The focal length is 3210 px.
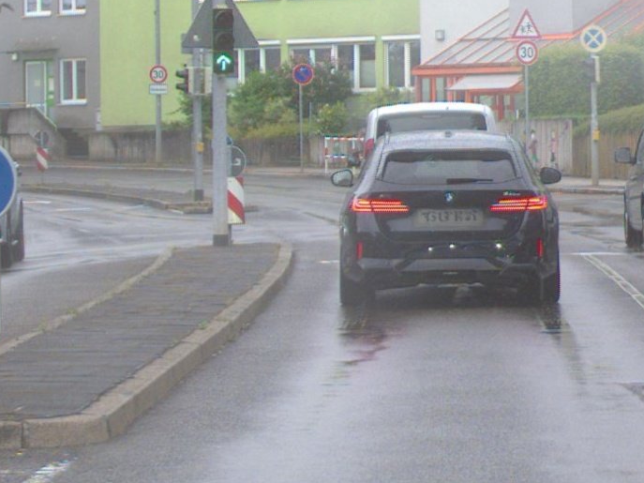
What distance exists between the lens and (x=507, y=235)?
26807 millimetres

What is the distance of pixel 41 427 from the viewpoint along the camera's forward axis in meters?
15.3

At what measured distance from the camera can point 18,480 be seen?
13644mm

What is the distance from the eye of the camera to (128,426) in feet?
50.9

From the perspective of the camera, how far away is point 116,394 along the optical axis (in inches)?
616

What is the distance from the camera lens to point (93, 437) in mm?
15382

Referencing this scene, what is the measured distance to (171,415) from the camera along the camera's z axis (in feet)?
54.9

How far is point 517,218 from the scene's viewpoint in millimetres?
26808

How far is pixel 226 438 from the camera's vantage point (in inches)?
616
